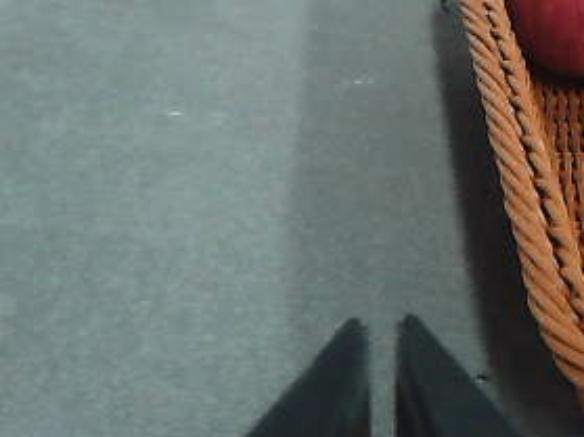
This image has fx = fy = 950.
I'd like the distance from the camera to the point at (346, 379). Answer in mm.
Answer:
105
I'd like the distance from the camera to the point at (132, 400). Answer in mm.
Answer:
268
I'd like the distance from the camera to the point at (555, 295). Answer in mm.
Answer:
215
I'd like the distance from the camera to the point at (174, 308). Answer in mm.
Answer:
295
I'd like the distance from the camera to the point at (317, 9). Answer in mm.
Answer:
460
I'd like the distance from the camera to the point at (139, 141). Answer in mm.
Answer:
363
